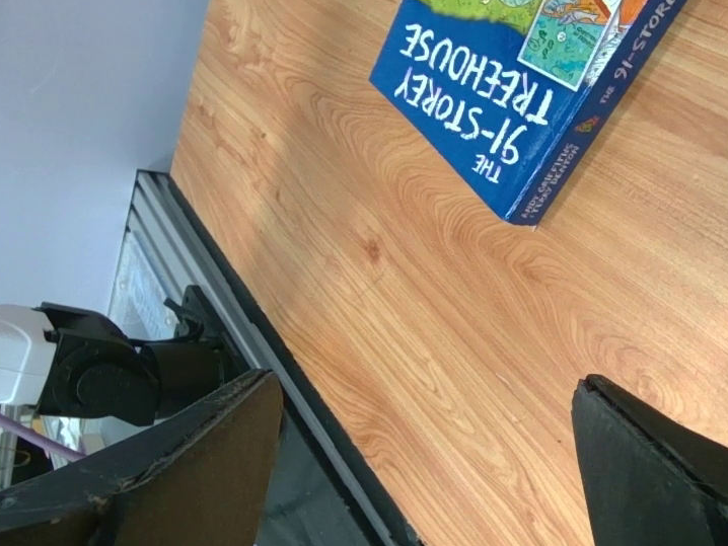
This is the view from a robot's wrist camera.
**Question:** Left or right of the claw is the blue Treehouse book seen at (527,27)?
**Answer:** right

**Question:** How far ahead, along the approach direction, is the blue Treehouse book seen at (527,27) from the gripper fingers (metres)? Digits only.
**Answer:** 0.195

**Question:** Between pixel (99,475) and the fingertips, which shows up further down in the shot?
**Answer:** pixel (99,475)

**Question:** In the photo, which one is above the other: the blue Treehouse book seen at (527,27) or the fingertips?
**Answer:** the blue Treehouse book seen at (527,27)

